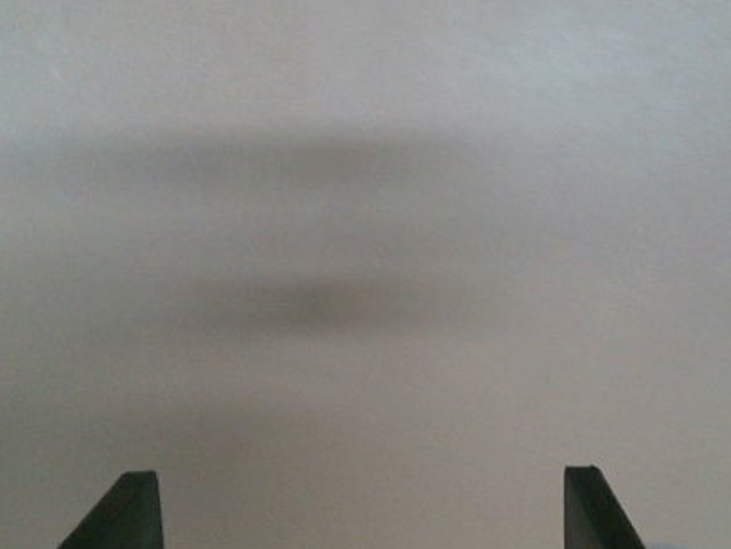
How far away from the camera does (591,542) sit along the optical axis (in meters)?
0.13

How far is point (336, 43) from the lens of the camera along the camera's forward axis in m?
0.41

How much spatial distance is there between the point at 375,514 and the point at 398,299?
5.95 inches

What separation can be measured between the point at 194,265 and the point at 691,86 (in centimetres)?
32.5

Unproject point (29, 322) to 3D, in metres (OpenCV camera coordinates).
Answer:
(-0.225, 0.032, 0.477)

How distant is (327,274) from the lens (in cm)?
44.0

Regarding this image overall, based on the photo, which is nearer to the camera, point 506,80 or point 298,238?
point 506,80

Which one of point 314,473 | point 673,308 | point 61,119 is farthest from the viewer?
point 314,473

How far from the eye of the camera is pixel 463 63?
1.307 ft

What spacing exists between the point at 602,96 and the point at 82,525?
35.6 centimetres

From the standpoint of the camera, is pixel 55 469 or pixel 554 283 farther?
pixel 55 469

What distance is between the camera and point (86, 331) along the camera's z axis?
18.60 inches

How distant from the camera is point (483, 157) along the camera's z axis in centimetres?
40.9

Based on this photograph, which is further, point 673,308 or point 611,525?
point 673,308

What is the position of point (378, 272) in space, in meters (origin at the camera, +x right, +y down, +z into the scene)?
(0.009, -0.002, 0.435)

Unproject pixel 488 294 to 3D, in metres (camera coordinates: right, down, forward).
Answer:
(0.078, 0.012, 0.429)

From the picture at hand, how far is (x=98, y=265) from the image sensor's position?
18.12 inches

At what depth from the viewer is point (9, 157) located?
45.1 centimetres

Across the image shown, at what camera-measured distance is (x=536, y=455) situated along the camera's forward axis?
44.9cm

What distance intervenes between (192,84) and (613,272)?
28.4 centimetres

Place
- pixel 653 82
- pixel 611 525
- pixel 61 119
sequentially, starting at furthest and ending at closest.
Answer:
pixel 61 119 → pixel 653 82 → pixel 611 525

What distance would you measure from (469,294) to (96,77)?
0.884 feet

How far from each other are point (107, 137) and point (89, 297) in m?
0.11
